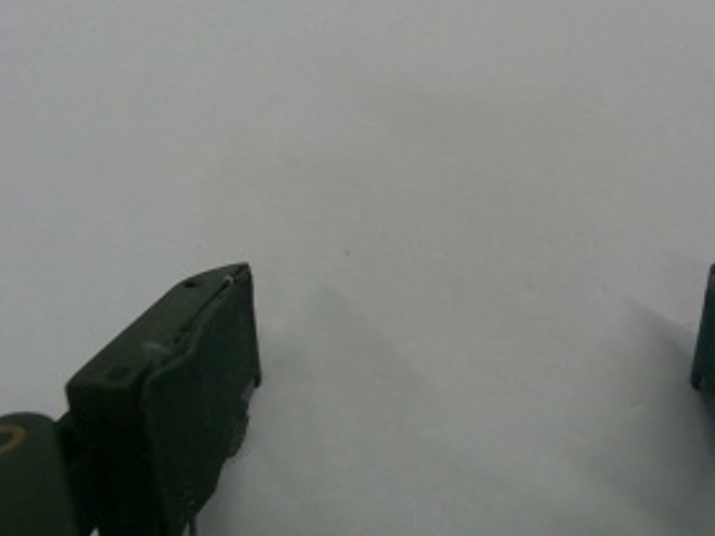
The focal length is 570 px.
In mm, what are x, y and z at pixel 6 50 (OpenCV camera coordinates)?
(-93, -58, 162)

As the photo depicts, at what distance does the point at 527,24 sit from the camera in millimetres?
154

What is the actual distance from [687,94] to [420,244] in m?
0.085

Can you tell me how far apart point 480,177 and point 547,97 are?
0.032 m

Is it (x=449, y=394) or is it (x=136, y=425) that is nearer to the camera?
(x=136, y=425)

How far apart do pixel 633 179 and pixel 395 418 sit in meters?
0.080

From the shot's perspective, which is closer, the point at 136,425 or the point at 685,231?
the point at 136,425

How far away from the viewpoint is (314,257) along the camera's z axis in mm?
129

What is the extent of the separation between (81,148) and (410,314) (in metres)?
0.090

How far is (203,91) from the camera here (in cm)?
15.1

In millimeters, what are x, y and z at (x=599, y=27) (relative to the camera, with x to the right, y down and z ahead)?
(69, -69, 152)

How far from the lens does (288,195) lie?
0.137 meters

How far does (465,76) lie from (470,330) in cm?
7.1

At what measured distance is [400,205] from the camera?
0.131 m

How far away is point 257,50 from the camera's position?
0.513ft

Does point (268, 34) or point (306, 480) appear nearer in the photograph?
point (306, 480)

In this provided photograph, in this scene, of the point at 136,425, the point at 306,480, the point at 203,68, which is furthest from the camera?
the point at 203,68

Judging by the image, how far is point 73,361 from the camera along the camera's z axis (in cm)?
12.5

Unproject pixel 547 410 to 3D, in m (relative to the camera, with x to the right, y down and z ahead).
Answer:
(0.038, 0.028, 0.108)

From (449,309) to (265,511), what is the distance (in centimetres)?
5.3

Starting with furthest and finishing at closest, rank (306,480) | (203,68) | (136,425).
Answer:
(203,68) → (306,480) → (136,425)

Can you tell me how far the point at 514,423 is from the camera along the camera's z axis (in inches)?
4.26

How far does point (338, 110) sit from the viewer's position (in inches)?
5.70
